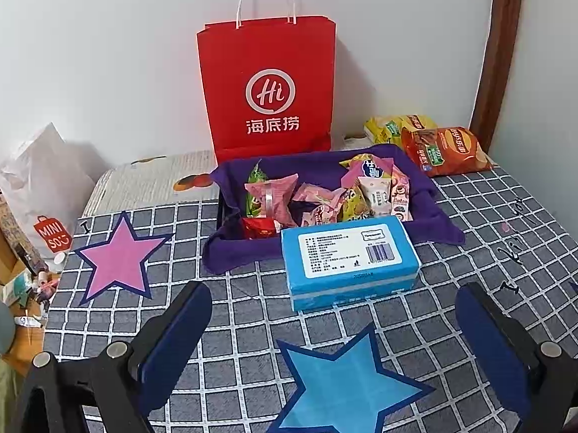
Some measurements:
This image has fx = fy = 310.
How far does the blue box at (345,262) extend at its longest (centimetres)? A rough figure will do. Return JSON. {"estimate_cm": 15}
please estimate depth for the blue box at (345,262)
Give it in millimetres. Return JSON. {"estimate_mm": 345}
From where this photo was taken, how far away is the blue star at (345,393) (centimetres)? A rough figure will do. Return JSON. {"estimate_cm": 27}
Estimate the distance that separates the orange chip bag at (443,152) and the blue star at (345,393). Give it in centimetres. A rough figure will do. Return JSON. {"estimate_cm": 47}
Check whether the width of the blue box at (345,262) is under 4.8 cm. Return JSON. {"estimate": false}
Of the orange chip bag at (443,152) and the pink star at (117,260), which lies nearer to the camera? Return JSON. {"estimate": "pink star"}
